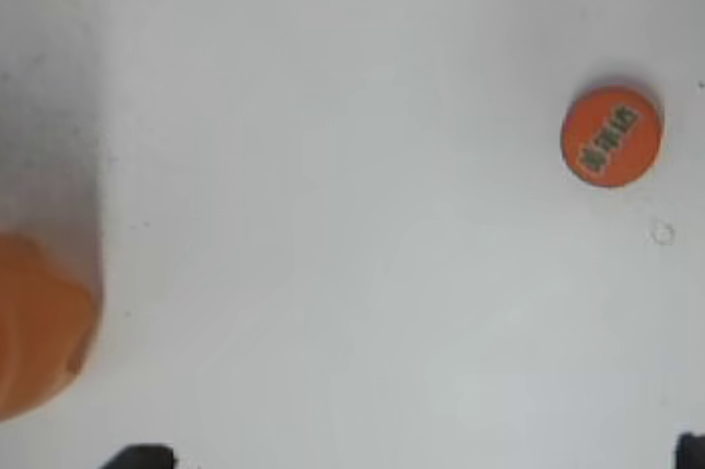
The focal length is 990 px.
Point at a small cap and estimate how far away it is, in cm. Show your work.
Pixel: (613, 131)
Edge pixels: (562, 136), (661, 136)
Size in the image = 661 - 562 = 99 px
Real size ~ 2.7 cm
Distance from the camera = focal length * real size / size in the image = 990 * 2.7 / 99 = 27.0 cm
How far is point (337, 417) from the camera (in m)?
0.32
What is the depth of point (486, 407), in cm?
30.8
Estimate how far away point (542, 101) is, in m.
0.28
